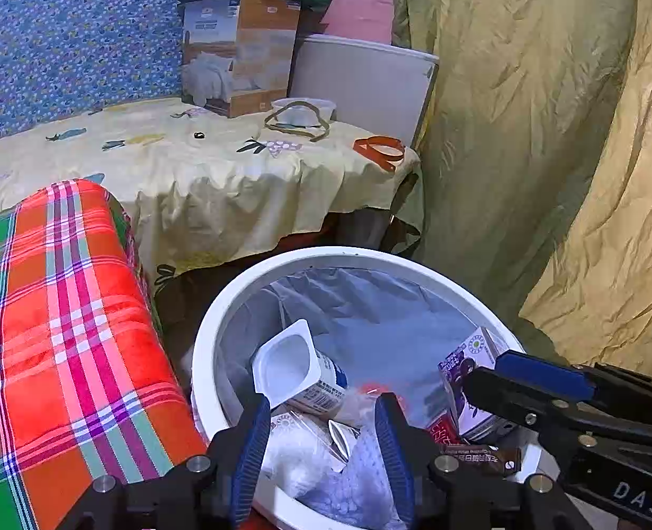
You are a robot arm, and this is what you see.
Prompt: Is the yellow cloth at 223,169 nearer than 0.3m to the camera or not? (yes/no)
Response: No

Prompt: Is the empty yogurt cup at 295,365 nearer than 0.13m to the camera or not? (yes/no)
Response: No

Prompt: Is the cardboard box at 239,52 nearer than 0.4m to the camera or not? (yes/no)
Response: No

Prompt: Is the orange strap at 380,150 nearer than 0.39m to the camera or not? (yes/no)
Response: No

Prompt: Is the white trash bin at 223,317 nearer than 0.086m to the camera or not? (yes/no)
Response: No

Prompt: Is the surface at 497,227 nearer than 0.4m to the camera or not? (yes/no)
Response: No

